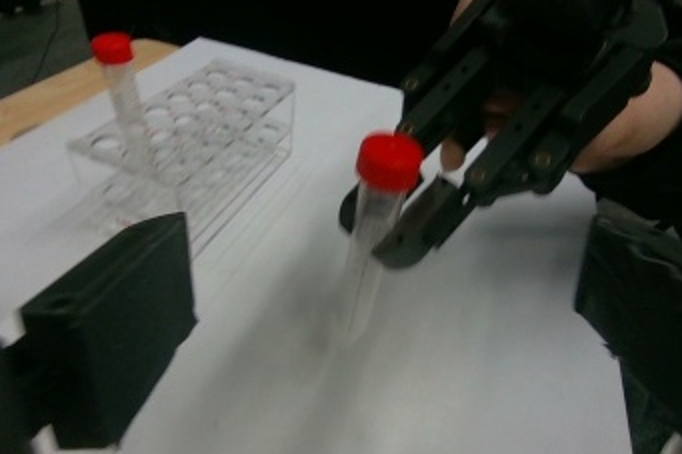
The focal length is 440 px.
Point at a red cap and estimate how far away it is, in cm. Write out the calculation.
Location: (389, 153)
Opposite edges: (361, 154), (419, 168)
Span in the image = √((419 - 361)² + (168 - 154)²) = 60 px
Actual span ≈ 2.0 cm
Depth = focal length × actual span / span in the image = 440 × 2.0 / 60 = 14.7 cm
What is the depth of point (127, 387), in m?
0.073
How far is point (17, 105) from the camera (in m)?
0.447
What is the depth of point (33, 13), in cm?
209.2
